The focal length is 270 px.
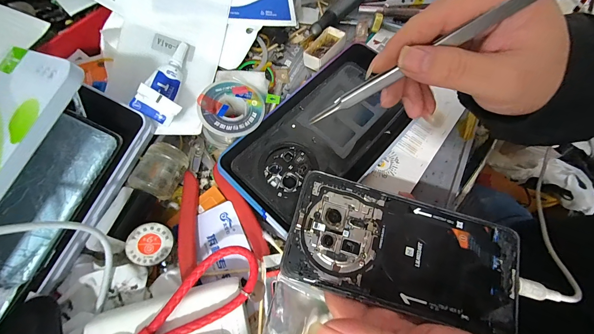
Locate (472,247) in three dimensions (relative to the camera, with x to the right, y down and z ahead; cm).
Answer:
(12.3, 5.6, 18.7)

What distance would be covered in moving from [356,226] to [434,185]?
104 millimetres

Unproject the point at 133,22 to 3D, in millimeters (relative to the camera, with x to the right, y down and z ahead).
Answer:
(-146, -129, 238)

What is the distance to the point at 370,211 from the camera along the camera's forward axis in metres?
0.188

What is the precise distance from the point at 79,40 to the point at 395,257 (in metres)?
0.328

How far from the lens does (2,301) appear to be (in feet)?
0.546

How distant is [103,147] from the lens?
0.189 metres

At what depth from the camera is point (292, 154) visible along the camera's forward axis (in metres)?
0.224

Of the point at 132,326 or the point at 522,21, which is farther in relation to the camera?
the point at 132,326

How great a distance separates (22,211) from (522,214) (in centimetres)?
64.8

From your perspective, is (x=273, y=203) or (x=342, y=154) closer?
(x=273, y=203)

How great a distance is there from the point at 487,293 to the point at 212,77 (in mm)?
275

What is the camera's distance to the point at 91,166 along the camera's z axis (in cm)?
18.5

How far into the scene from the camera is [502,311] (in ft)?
0.574

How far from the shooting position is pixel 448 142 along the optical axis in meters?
0.254

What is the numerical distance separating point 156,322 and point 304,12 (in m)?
0.319

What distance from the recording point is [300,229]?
0.180 m

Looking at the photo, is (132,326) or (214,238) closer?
(132,326)

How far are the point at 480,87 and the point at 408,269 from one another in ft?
0.400

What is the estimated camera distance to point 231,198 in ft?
0.707

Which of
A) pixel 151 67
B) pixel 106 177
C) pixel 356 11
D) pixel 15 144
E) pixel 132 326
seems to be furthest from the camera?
pixel 356 11

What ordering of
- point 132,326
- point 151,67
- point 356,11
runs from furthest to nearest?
point 356,11 > point 151,67 > point 132,326

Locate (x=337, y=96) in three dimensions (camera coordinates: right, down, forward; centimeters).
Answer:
(3.8, -6.5, 24.6)
